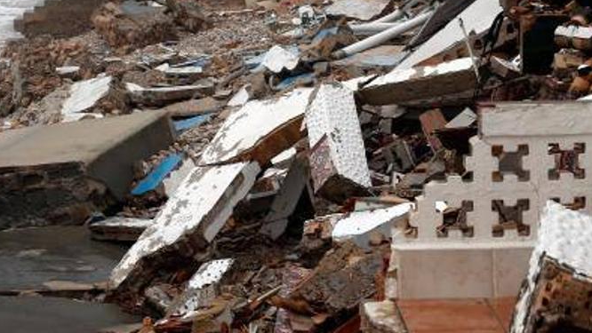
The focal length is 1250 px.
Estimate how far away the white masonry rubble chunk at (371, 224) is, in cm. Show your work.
Edges: (330, 234), (407, 219)
Real size ~ 37.8 cm
Size in pixels = sqrt((407 - 330)**2 + (234 - 219)**2) = 78 px
Distance = focal length * real size / size in pixels = 1250 * 37.8 / 78 = 605.8 cm
